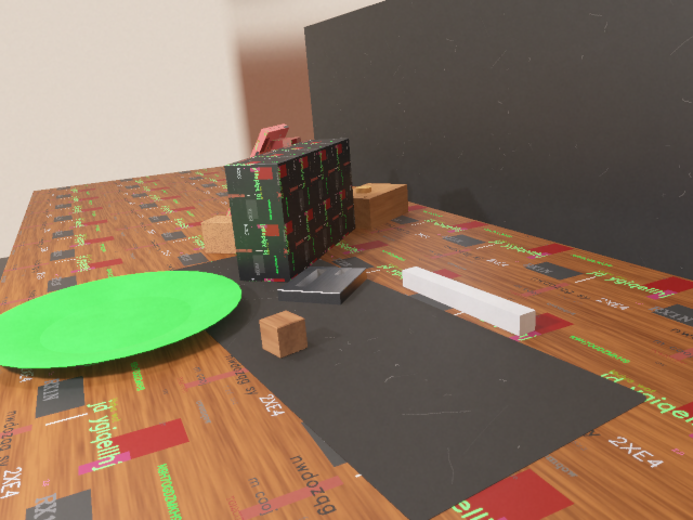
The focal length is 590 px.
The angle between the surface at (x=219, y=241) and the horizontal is 90°.
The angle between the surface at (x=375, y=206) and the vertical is 0°.
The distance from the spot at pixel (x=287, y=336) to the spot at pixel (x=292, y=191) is 24.3 cm.
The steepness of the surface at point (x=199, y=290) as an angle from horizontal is 15°.
